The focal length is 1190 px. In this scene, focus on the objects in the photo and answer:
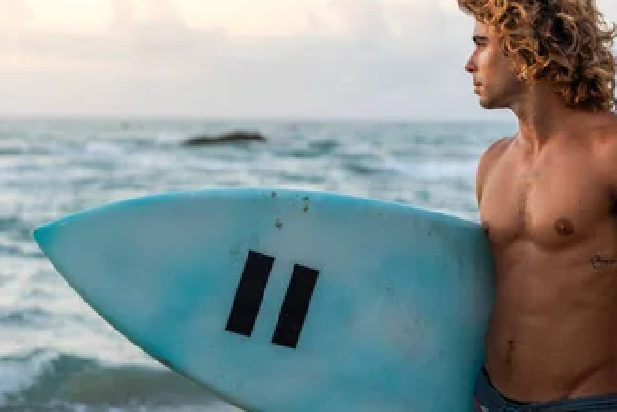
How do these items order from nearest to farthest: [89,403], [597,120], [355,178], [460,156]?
[597,120] < [89,403] < [355,178] < [460,156]

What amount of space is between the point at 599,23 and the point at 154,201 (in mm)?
1010

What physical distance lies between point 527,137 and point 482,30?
0.20 m

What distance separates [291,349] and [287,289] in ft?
0.41

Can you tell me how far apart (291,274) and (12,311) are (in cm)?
588

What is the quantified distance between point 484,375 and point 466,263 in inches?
9.4

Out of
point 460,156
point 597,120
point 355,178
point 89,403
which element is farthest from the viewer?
point 460,156

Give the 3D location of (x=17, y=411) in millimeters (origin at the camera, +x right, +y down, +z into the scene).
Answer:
(-1381, 976, 5644)

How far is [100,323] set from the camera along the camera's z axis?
24.6 feet

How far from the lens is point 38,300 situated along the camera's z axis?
8.37 metres

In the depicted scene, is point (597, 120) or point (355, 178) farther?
point (355, 178)

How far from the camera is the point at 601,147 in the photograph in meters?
1.86

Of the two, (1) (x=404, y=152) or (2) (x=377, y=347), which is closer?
(2) (x=377, y=347)

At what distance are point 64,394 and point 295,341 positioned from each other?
12.2 feet

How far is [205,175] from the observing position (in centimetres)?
2400

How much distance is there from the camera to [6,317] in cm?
783

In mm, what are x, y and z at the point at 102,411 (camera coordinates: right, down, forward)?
(-983, 979, 5658)

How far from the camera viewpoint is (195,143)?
3582 cm

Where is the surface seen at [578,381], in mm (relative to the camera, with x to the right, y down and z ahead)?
(452, 294, 1977)

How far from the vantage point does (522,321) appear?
2054 millimetres

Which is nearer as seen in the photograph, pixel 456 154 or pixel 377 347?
pixel 377 347

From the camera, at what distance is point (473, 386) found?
2.35 meters

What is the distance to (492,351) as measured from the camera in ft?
7.09
